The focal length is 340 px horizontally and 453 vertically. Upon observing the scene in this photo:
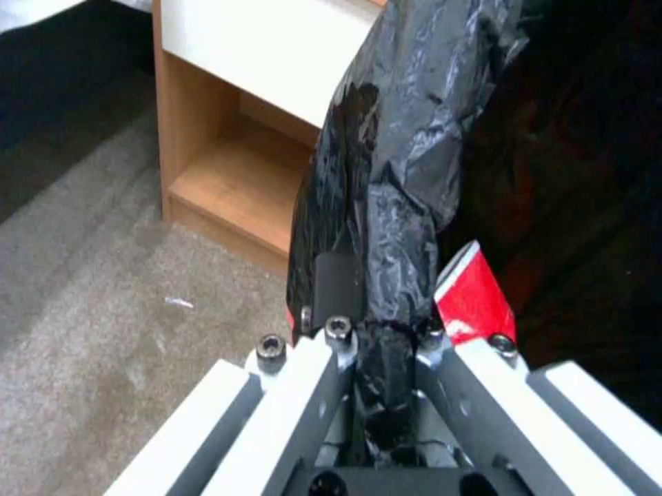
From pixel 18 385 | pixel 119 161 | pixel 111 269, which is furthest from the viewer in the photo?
pixel 119 161

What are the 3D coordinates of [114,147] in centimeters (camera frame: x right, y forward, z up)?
(-48.9, 76.2, 17.0)

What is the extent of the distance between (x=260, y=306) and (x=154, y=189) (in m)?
0.32

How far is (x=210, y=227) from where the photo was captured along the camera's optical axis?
677 mm

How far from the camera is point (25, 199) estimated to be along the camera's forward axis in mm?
624

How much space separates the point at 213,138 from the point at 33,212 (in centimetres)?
34.5

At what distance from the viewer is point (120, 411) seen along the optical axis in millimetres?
478

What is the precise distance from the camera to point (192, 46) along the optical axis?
1.598 feet

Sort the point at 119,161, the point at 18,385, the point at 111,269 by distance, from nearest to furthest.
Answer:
1. the point at 18,385
2. the point at 111,269
3. the point at 119,161

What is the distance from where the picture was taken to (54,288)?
0.55 metres

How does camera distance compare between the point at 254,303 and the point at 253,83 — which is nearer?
the point at 253,83

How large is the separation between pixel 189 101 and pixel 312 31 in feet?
0.97

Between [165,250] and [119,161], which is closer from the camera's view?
[165,250]

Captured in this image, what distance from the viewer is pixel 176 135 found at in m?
0.61

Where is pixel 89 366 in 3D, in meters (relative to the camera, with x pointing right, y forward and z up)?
(-0.358, 0.500, -0.134)

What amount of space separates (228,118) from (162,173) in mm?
229

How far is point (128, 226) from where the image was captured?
0.66m

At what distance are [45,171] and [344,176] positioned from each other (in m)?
0.80

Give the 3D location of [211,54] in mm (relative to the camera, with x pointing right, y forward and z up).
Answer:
(-170, 485, 209)

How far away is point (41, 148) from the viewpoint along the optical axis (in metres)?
0.70

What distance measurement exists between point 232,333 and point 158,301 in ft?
0.44

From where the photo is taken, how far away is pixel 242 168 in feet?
2.42

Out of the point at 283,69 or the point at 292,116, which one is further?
the point at 292,116
